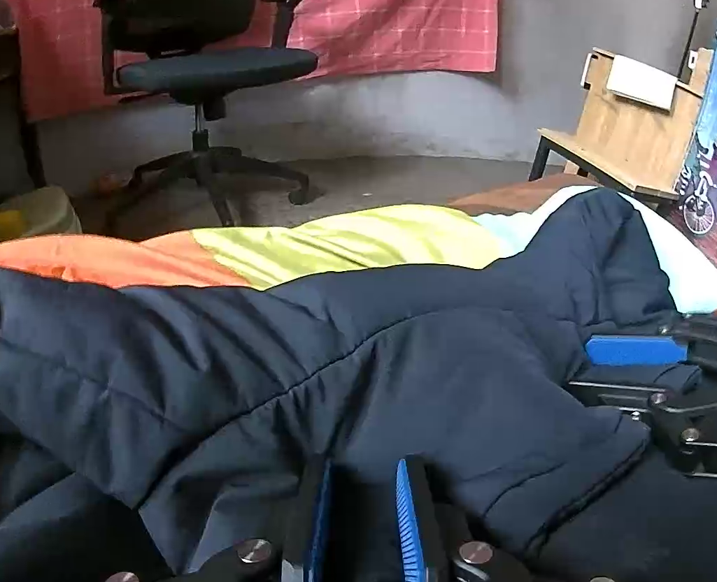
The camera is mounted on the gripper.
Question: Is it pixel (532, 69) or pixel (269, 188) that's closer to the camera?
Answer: pixel (269, 188)

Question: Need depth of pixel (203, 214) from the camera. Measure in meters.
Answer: about 1.26 m

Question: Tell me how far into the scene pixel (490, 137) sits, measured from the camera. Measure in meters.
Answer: about 1.99 m

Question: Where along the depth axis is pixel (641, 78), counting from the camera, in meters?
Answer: about 0.95 m

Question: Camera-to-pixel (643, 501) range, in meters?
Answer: about 0.10 m

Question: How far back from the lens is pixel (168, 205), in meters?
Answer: about 1.29 m

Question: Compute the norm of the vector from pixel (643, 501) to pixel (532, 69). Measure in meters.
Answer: about 2.23 m

